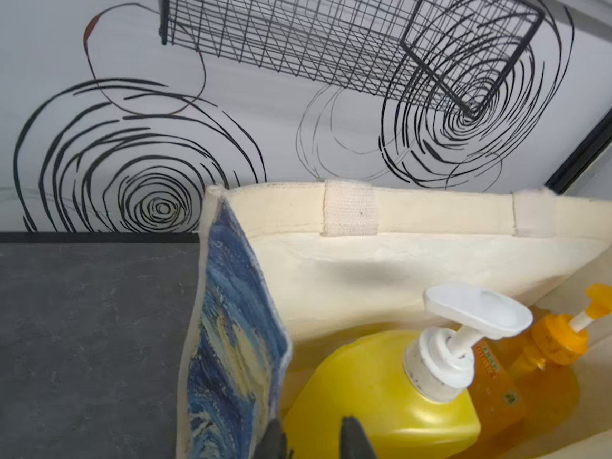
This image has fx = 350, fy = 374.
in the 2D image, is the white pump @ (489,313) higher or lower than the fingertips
higher
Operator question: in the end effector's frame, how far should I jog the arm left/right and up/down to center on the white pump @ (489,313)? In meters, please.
right 0.084 m and down 0.021 m
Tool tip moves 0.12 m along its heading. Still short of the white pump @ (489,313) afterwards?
nope
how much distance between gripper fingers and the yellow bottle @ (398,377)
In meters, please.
0.128 m
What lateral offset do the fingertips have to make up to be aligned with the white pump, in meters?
right 0.084 m
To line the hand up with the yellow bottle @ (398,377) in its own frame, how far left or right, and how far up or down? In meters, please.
right 0.051 m and down 0.079 m
